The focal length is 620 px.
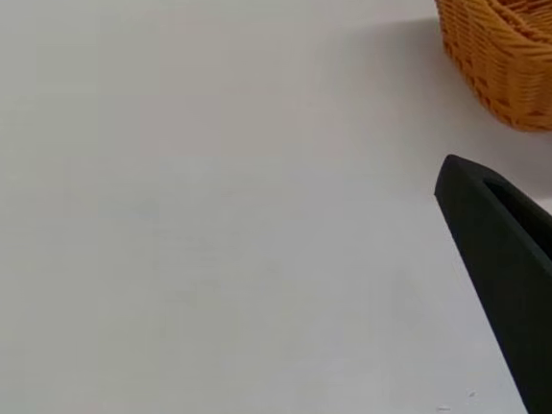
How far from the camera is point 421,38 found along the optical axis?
51.8 cm

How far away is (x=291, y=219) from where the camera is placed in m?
0.38

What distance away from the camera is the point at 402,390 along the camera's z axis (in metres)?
0.31

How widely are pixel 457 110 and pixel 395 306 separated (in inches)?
6.96

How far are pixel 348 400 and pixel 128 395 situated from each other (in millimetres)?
107

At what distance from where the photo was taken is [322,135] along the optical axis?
1.433ft

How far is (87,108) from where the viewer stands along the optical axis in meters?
0.45

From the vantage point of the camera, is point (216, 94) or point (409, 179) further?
point (216, 94)

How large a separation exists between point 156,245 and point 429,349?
0.16 metres

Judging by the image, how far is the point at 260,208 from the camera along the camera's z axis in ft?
1.27

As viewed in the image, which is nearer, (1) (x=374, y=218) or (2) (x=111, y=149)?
(1) (x=374, y=218)

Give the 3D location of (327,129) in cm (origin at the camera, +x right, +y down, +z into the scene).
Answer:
(3.4, -5.4, 44.2)

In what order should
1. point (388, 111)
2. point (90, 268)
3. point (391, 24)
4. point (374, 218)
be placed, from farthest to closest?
point (391, 24)
point (388, 111)
point (374, 218)
point (90, 268)

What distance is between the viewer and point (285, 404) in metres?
0.30

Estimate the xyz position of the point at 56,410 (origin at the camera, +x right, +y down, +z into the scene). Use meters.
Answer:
(-0.108, 0.101, 0.292)

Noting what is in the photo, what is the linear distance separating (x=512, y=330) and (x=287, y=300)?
0.24 meters

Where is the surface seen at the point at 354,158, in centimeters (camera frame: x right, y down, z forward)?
(4.9, -3.2, 42.2)

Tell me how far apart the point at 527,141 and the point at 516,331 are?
360mm

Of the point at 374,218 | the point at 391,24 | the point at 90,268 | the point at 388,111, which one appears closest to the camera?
the point at 90,268

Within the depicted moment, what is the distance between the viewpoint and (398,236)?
0.38m

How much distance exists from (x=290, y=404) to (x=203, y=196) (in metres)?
0.15

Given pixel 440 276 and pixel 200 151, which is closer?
pixel 440 276

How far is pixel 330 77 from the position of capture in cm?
48.2
